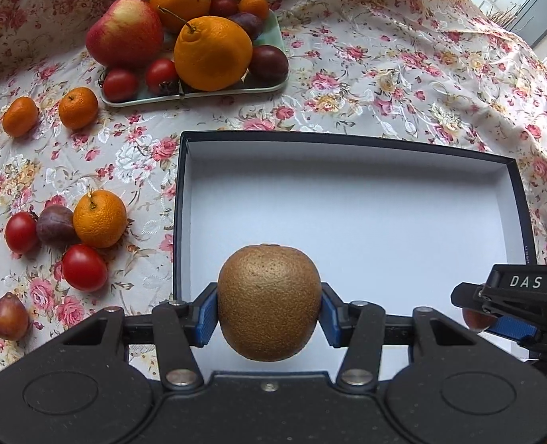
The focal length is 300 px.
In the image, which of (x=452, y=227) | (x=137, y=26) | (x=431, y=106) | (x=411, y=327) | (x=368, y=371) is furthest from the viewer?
(x=431, y=106)

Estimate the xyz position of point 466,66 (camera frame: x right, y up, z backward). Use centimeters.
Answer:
(26.6, 21.4, -30.4)

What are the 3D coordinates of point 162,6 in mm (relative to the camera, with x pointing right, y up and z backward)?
(-108, 210, -219)

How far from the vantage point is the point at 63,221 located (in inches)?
7.12

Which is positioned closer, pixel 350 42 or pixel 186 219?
pixel 186 219

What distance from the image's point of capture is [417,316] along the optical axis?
0.290ft

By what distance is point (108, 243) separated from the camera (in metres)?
0.19

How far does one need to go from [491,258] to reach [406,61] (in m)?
0.25

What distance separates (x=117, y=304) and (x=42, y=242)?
78 millimetres

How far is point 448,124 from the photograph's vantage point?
11.03 inches

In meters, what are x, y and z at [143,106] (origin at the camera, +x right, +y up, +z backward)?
(-0.120, 0.107, -0.243)

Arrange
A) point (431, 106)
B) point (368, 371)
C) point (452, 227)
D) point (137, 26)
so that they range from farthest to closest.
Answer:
point (431, 106)
point (452, 227)
point (137, 26)
point (368, 371)

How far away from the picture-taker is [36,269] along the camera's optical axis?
0.620ft

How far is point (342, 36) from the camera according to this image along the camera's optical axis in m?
0.30

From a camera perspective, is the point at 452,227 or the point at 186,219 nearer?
the point at 186,219

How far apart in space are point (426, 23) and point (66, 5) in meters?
0.49

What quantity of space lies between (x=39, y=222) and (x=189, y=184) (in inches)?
4.94

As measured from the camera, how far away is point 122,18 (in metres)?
0.18

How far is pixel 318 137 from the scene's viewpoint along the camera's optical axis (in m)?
0.21

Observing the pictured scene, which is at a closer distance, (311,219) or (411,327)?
(411,327)

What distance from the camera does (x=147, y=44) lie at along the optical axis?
214mm

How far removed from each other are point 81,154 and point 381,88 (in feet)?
0.99

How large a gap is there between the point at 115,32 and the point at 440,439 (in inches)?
11.86
